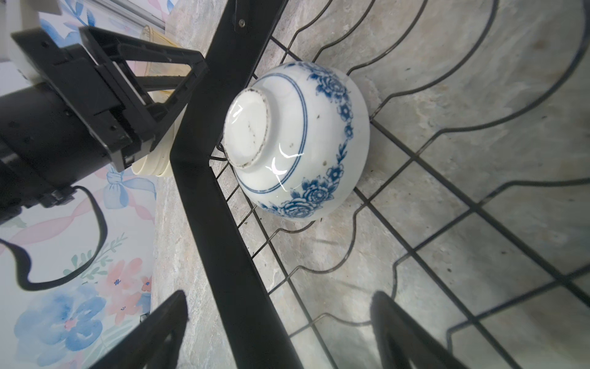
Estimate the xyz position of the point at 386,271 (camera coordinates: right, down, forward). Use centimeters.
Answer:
(7.5, 5.7, 14.5)

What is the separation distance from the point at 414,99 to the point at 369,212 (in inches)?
3.07

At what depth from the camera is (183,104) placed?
0.17 metres

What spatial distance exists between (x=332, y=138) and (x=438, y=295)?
0.361 ft

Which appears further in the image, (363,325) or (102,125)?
(363,325)

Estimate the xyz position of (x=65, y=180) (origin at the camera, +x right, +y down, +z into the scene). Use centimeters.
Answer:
(-13.9, -0.2, 13.4)

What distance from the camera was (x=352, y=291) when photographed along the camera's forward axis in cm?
16.1

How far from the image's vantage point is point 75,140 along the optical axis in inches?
5.05

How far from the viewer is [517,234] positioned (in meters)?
0.10

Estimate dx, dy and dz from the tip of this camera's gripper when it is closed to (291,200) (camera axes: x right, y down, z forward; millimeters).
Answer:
(8, -41, 30)

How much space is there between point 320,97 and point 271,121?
0.094ft

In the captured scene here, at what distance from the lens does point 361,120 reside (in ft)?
0.39

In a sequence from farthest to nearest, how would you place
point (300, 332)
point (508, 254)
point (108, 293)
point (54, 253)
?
point (108, 293), point (54, 253), point (300, 332), point (508, 254)

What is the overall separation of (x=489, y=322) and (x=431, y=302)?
2.5cm

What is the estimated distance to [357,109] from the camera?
4.67 inches

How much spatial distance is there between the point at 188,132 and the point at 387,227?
21.3 cm

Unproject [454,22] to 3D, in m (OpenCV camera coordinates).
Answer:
(0.107, -0.092, 0.126)

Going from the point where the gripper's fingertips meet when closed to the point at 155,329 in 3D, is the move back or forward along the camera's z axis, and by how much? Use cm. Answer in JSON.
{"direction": "back", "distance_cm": 2.3}

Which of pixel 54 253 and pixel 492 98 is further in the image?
pixel 54 253

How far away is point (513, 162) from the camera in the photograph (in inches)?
4.19

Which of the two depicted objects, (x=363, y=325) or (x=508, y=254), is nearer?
(x=508, y=254)

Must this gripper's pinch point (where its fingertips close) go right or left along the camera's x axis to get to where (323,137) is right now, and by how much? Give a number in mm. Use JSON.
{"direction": "right", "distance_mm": 24}

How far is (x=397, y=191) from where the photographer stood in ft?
0.47

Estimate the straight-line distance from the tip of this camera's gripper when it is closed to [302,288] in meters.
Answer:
0.11

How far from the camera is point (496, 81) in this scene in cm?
11.2

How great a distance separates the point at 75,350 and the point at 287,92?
687mm

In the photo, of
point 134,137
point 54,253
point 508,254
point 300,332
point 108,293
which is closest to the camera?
point 508,254
